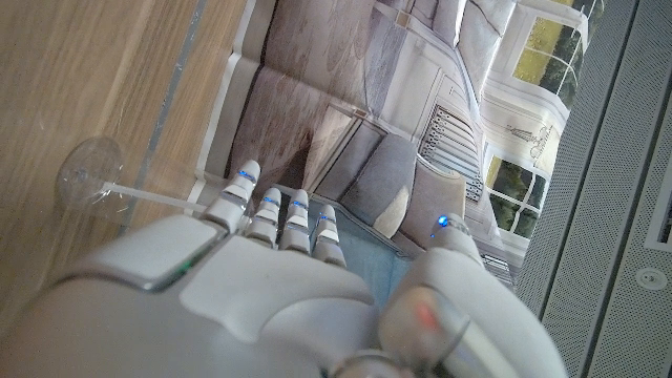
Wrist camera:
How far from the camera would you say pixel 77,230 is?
Estimated at 22.2cm.

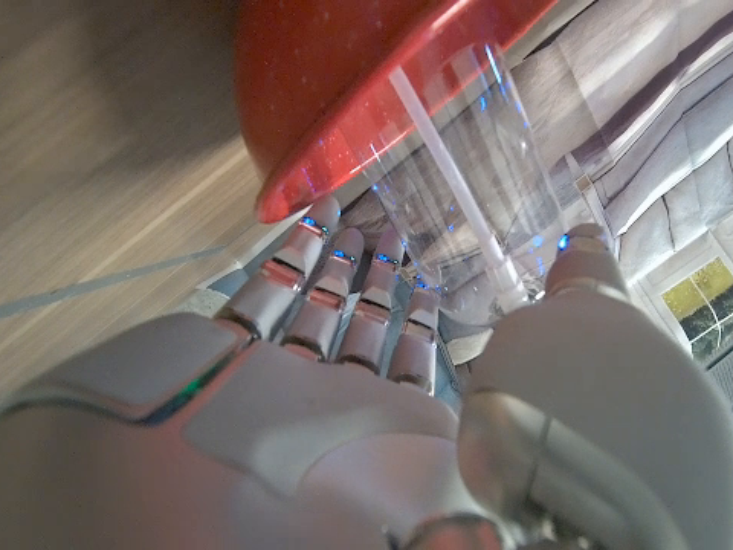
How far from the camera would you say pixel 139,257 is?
Estimated at 28.2cm.

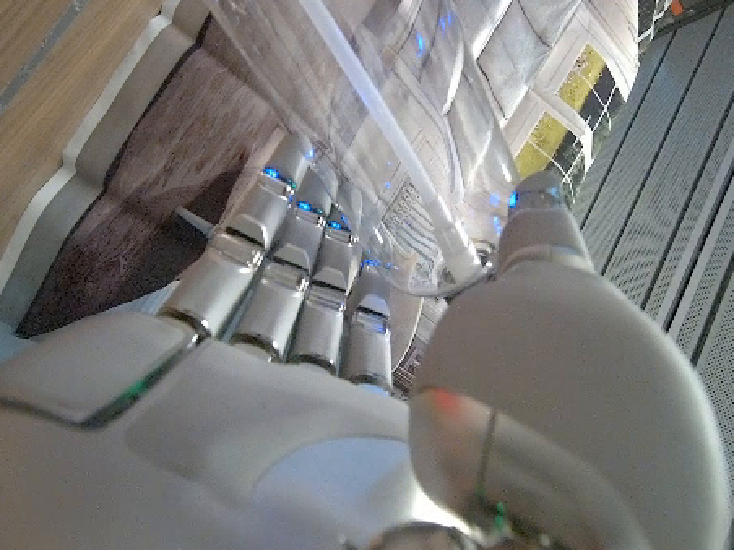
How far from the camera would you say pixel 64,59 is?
Estimated at 37.0cm.

